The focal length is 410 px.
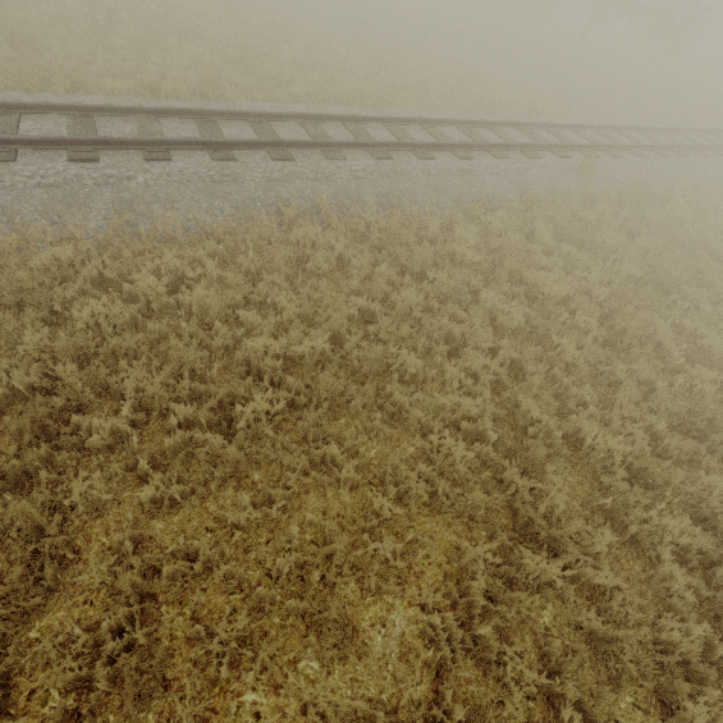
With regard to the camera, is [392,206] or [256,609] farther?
[392,206]

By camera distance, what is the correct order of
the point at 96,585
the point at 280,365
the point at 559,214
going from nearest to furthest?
1. the point at 96,585
2. the point at 280,365
3. the point at 559,214

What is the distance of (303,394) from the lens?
552cm

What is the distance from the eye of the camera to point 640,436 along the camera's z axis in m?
5.72

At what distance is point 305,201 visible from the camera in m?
8.21

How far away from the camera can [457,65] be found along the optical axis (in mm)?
18684

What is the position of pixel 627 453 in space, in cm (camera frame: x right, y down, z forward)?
(354, 123, 545)

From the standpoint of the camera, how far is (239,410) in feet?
15.6

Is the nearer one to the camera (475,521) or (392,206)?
(475,521)

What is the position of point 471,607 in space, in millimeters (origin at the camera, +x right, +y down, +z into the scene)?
(1137, 2544, 4218)

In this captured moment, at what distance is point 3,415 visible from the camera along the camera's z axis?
15.6 ft

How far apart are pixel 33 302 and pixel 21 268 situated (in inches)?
32.7

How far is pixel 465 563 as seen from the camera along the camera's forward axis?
14.8 feet

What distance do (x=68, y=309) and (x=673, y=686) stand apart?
814 cm

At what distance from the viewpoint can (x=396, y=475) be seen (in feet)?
16.6

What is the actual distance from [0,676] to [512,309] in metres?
7.57

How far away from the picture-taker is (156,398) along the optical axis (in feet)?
15.9

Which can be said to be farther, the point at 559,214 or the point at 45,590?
the point at 559,214

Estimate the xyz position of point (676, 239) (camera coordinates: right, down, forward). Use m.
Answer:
(8.27, -3.19, 10.83)

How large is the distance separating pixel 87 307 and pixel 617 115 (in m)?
23.1

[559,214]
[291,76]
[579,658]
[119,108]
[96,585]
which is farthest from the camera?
[291,76]

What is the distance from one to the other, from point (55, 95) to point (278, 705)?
12439mm

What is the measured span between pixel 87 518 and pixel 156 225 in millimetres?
4964
